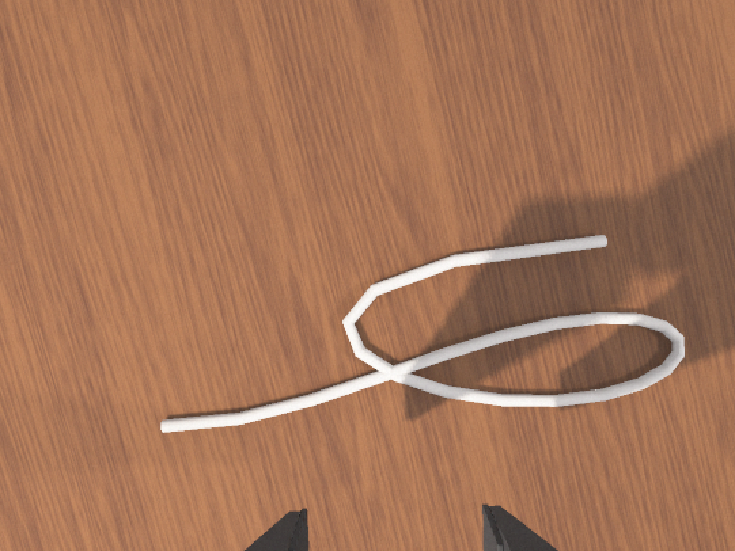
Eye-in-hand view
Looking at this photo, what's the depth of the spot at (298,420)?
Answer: 203 millimeters
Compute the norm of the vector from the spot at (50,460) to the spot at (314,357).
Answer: 104 millimeters
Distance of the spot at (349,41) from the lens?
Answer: 197 millimeters
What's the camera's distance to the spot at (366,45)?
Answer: 197 millimeters
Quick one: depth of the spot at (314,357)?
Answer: 202 millimeters
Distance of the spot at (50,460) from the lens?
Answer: 202 millimeters
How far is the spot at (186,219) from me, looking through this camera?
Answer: 199 millimeters
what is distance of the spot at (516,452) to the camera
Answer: 205 millimeters
